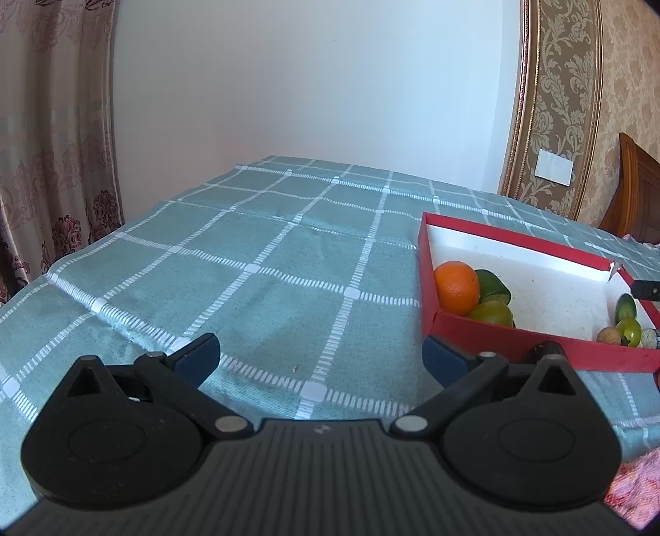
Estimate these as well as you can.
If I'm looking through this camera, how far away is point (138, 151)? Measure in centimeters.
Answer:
80.5
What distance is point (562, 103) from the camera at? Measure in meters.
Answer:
0.647
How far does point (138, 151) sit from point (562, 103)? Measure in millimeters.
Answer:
1359
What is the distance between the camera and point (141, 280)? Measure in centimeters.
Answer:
23.2
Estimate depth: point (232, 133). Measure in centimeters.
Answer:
80.4
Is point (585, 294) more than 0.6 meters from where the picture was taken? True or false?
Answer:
False.
